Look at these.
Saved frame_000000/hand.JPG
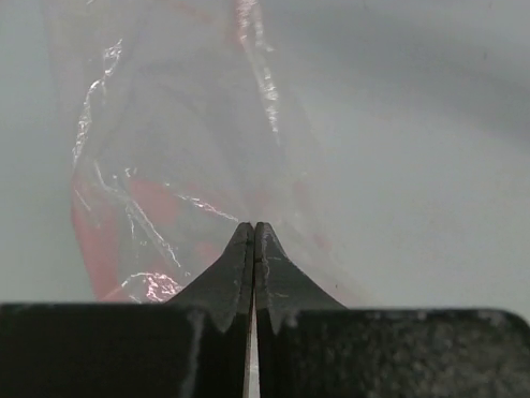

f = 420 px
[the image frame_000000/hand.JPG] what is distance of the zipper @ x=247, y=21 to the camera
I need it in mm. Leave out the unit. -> 454
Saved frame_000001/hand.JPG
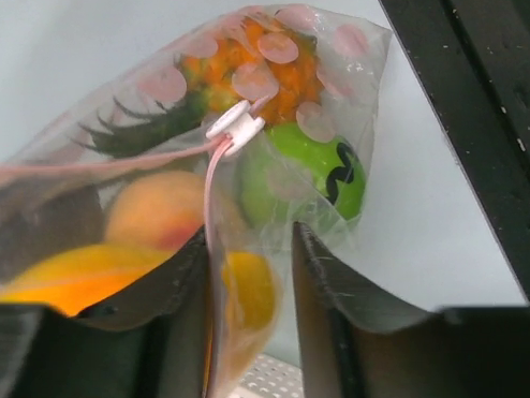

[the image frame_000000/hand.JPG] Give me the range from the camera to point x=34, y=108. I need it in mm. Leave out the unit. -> 440
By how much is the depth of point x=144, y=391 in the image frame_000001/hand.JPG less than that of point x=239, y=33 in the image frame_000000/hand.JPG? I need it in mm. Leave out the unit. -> 386
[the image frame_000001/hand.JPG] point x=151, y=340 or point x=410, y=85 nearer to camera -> point x=151, y=340
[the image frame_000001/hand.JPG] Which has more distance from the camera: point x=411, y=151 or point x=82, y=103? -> point x=82, y=103
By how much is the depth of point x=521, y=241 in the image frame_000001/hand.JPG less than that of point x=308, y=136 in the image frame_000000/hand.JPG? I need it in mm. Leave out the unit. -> 112
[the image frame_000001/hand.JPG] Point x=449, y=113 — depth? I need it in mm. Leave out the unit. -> 309
